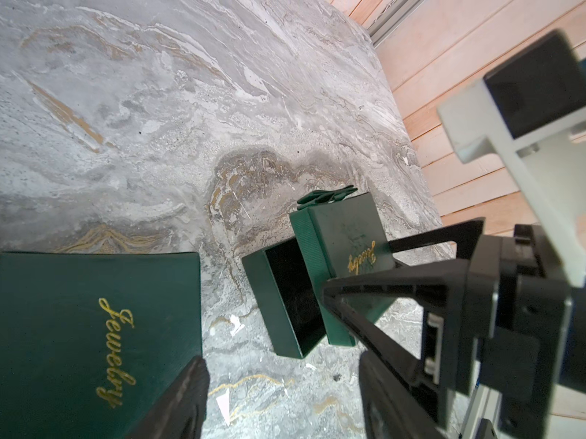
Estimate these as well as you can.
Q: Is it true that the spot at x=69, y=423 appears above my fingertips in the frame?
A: No
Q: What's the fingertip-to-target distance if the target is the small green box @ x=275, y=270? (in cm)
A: 9.6 cm
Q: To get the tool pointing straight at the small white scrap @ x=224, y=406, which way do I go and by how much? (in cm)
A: 3.9 cm to the left, 8.9 cm down
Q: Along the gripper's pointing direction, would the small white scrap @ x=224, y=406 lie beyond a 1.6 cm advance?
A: Yes
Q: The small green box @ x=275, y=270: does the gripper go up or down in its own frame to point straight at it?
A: Down
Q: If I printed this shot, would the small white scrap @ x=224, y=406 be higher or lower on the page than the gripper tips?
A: Lower
